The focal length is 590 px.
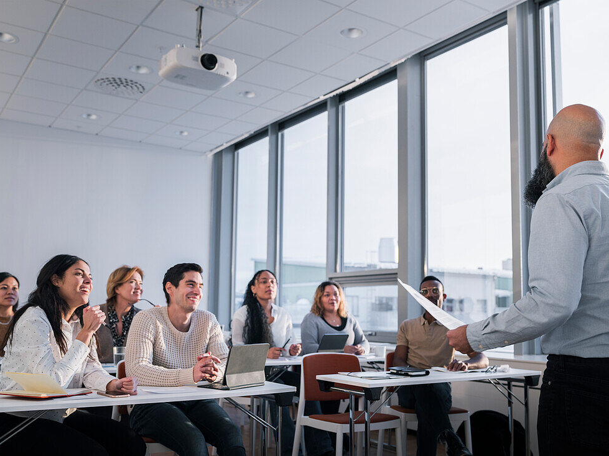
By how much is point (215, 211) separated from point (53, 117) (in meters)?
2.67

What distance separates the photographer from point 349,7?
432 cm

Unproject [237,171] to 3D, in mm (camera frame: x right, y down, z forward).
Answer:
(-1017, -853, 8898)

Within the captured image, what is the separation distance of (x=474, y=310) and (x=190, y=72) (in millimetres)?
3026

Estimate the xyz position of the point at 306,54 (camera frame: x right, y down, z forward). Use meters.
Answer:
(0.02, -1.53, 5.19)

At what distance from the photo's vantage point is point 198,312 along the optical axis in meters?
3.19

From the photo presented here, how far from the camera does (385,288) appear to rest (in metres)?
5.93

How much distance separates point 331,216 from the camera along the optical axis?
22.0ft

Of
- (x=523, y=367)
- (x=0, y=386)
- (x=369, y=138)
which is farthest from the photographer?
(x=369, y=138)

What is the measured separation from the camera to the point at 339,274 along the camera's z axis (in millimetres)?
6466

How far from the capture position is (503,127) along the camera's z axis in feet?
16.1

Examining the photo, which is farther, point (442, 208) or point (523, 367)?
point (442, 208)

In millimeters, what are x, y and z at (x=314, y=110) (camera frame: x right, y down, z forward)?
(123, -1458, 7257)

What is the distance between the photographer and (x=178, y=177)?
28.0 ft

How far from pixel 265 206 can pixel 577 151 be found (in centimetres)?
671

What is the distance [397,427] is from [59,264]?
6.99 ft

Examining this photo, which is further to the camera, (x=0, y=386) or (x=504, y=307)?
(x=504, y=307)

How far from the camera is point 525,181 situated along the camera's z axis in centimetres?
461

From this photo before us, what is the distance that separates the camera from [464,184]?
525 centimetres

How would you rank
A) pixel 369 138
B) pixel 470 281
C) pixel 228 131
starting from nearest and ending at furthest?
pixel 470 281 → pixel 369 138 → pixel 228 131

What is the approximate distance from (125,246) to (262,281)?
3806mm

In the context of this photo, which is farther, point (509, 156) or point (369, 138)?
point (369, 138)

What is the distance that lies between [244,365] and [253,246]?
231 inches
